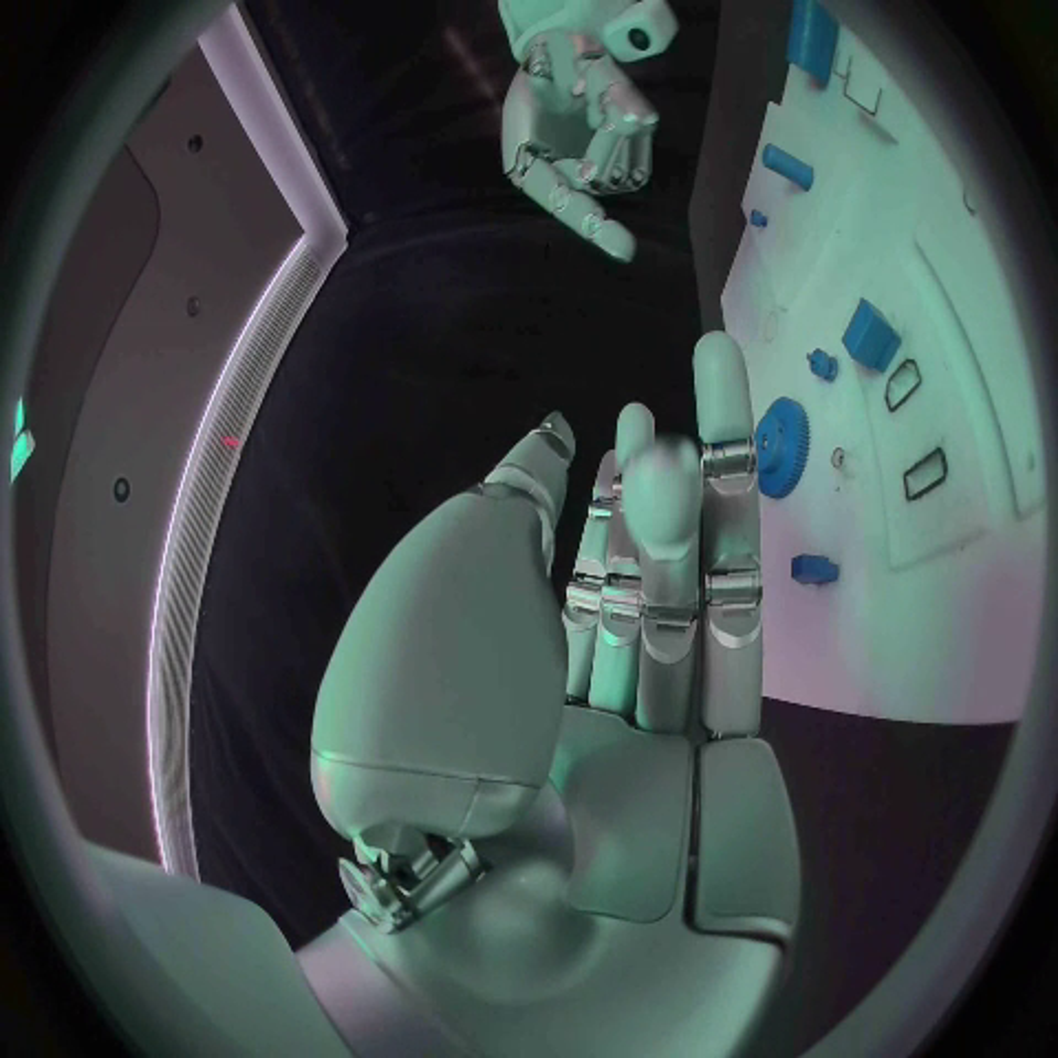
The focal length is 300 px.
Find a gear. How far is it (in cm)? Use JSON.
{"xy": [785, 441], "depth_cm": 16.5}
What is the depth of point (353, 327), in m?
0.872
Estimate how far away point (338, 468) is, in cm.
72.6
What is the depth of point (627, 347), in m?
0.656
